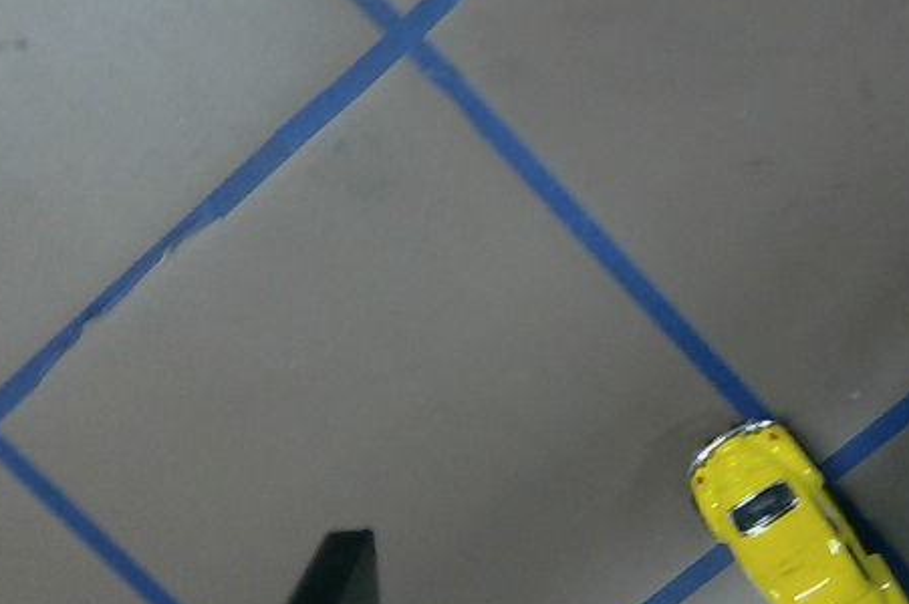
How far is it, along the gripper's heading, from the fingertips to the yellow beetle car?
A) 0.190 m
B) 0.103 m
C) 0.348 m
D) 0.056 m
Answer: A
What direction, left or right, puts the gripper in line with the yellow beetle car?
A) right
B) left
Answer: A
